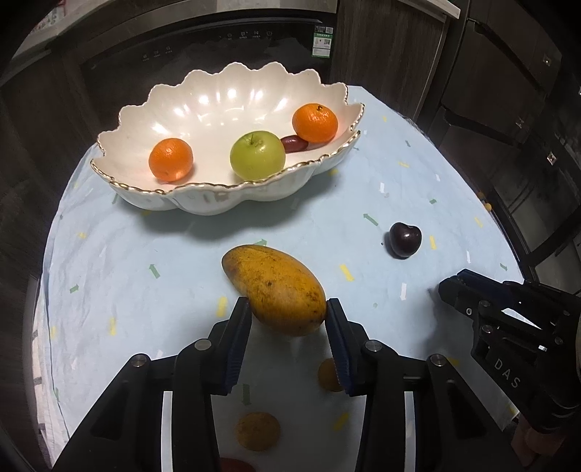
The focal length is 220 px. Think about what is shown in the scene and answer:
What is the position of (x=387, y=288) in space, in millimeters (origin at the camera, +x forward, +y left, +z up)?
(159, -77, -32)

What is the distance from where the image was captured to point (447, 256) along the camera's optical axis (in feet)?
0.568

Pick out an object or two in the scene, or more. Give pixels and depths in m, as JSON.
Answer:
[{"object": "bowl", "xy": [203, 198], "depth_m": 0.124}, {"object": "bench", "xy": [327, 225], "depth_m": 0.187}, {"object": "apple", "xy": [257, 155], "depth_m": 0.167}, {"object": "plum", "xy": [406, 240], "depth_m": 0.160}, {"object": "mango", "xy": [276, 289], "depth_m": 0.112}]

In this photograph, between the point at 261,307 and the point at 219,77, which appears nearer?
the point at 261,307

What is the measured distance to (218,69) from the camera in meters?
0.360

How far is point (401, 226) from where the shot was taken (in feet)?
0.539

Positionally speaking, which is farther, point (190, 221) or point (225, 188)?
point (190, 221)

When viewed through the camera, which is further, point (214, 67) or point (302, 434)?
point (214, 67)

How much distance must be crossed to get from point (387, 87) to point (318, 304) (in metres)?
0.634

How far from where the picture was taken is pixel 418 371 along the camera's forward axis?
64 millimetres

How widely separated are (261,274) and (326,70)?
531mm

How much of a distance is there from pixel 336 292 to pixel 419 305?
7.0 centimetres

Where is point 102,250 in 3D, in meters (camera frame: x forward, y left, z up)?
(0.162, 0.179, -0.004)

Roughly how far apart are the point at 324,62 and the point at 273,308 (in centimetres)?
54.5

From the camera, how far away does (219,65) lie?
353 mm

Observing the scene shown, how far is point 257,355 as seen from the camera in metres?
0.133

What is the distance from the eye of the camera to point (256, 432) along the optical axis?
0.295ft

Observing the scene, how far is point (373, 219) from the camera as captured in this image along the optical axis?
0.192 meters
